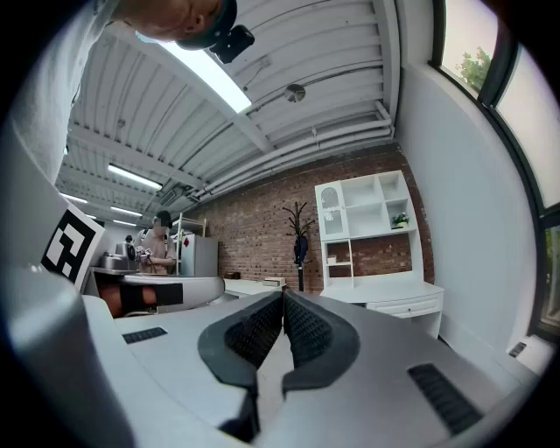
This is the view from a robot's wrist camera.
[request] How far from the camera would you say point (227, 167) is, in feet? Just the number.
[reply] 8.2
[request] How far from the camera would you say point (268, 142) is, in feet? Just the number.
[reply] 6.4
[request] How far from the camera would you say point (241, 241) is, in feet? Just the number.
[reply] 7.8
